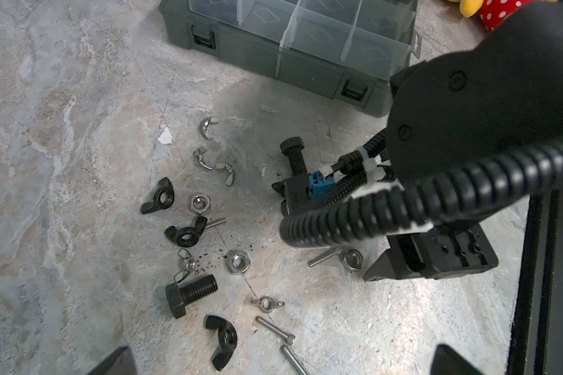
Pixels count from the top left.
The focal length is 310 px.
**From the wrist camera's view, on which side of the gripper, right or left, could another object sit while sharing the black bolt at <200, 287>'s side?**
left

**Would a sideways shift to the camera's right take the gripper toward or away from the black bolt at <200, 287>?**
away from

